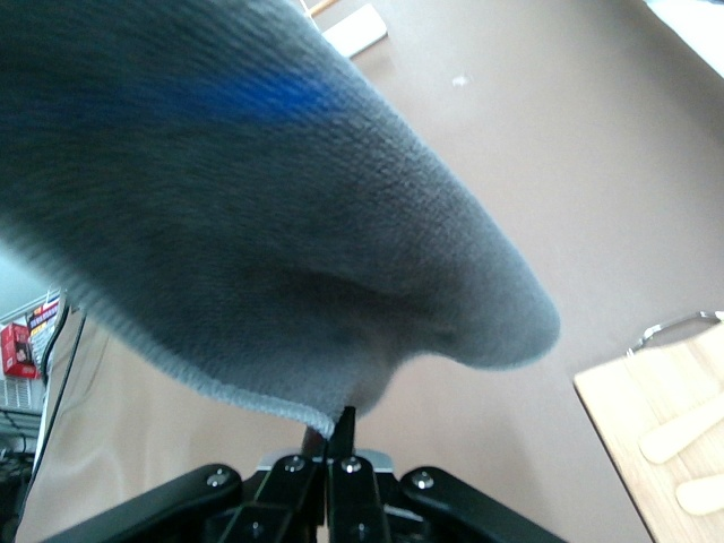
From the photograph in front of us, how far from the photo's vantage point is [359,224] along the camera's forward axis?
0.433 feet

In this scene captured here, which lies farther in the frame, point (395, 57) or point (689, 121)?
point (395, 57)

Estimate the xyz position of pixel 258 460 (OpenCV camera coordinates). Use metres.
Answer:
(-0.141, 0.248, 0.576)

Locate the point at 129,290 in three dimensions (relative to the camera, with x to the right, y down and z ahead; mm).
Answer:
(-62, 4, 115)

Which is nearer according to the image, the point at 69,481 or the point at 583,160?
the point at 583,160

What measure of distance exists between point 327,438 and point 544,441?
407 millimetres

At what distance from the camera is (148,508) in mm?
98

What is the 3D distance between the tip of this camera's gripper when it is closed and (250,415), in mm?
490

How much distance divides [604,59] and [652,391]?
47.9cm

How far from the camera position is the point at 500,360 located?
0.612ft

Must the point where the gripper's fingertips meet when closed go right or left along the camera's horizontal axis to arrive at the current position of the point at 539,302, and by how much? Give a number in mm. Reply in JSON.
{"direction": "right", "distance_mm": 81}

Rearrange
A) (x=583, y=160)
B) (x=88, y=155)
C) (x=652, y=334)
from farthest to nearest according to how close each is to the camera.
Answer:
(x=583, y=160) → (x=652, y=334) → (x=88, y=155)

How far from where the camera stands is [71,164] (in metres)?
0.10

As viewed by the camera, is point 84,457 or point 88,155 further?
point 84,457

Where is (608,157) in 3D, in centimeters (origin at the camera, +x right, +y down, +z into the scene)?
(31.8, -15.1, 56.8)

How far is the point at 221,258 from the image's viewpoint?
132 mm

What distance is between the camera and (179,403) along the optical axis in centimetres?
66.3

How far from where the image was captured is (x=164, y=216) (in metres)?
0.12

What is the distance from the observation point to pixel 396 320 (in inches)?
6.57

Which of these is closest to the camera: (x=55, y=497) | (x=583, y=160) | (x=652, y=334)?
(x=652, y=334)

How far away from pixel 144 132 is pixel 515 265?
12.6 centimetres

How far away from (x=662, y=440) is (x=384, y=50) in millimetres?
754

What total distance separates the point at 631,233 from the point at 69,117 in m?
0.57

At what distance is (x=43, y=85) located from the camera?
9.2cm

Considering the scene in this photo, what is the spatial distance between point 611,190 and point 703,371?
23.6 centimetres

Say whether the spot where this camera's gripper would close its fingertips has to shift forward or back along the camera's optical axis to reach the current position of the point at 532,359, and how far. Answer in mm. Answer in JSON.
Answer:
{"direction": "forward", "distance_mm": 25}

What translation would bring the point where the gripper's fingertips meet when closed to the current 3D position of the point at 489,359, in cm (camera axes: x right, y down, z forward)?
(6.4, -2.3, 2.2)
